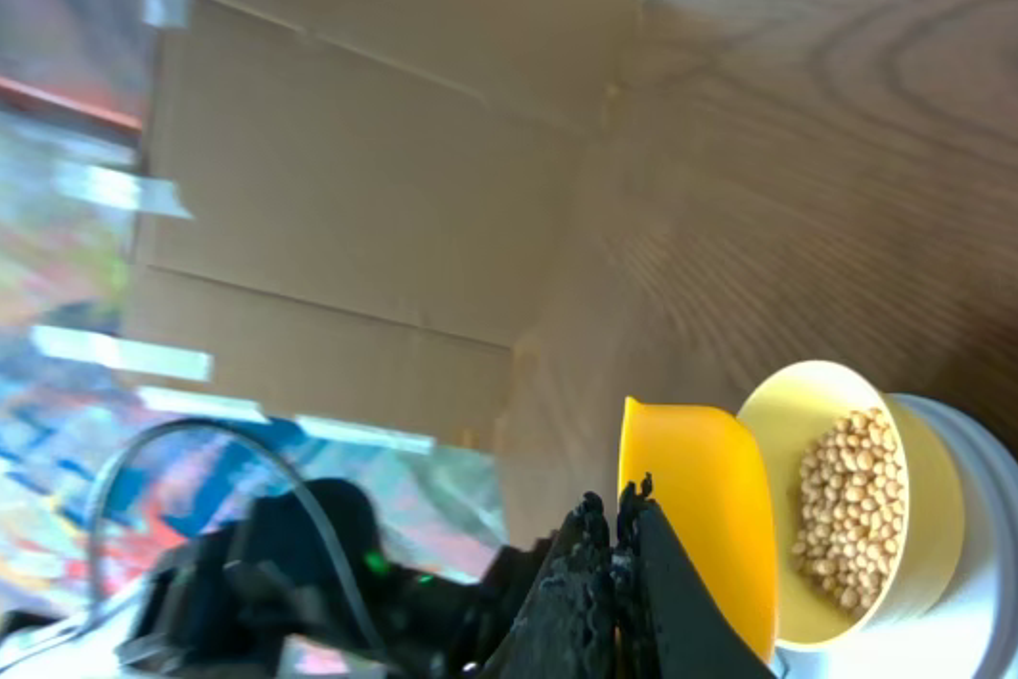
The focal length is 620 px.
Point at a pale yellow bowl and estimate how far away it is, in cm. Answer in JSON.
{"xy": [817, 390], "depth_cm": 29.9}
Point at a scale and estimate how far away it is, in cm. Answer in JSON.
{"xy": [982, 633], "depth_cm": 22.8}
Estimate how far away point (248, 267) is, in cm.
94.3
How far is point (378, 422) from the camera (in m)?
1.097
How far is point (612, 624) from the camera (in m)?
0.065
